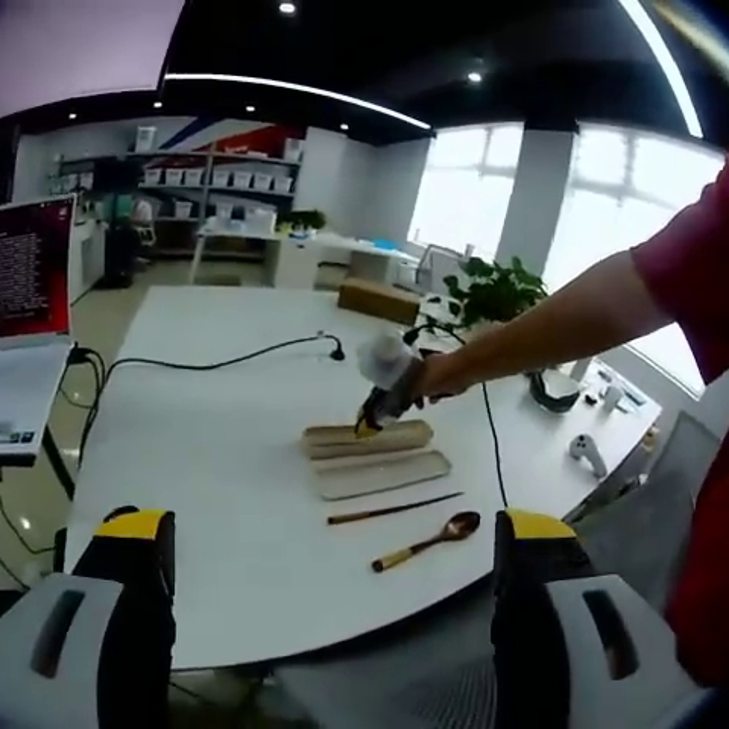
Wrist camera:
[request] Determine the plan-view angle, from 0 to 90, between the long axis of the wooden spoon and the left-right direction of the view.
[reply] 32 deg.
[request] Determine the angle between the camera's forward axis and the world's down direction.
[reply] 64 deg.
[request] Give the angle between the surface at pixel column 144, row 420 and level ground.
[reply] 0 deg.
